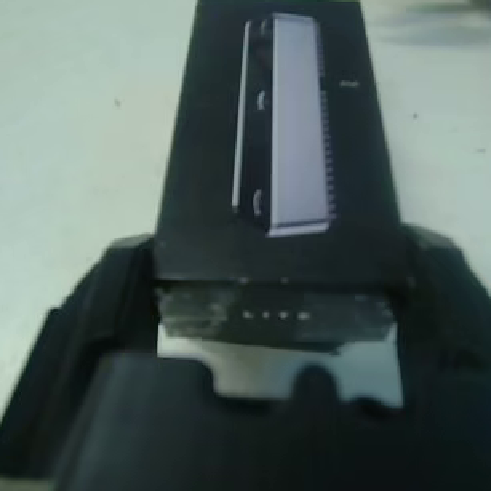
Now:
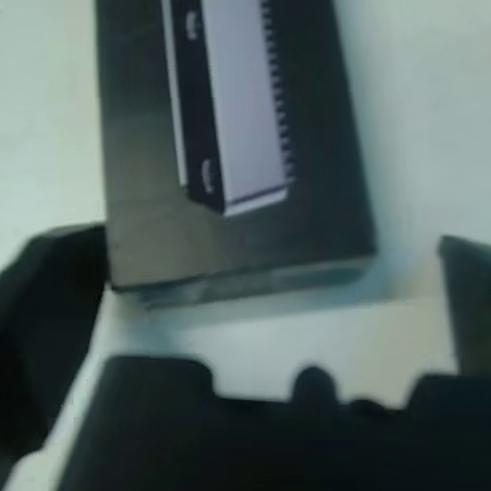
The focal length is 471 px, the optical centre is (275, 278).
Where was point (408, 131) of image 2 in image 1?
hidden
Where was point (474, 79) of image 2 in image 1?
[456, 239]
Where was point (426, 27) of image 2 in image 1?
[428, 196]
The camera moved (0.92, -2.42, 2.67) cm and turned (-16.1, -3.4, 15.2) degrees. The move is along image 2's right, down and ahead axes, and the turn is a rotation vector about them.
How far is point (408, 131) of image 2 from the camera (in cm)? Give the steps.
In image 1: hidden, so can't triangulate
Estimated depth ≈ 13.3 cm
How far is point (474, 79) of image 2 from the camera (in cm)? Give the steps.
In image 1: (456, 239)
Lens distortion: small
Without the rotation = (456, 239) rotated by (16.1, 3.4, -15.2) degrees = (468, 40)
Disparity in y = 40 - 79 = -39 px
Pixels from centre = 40 - 278 = -238 px
Depth = (focal length * move down - pixels from centre * move ahead) / disparity = (471 * (-2.42) - (-238) * 2.67) / (-39) = (-1139.82 - (-635.46)) / (-39) = -504.36 / (-39) = 12.9 cm
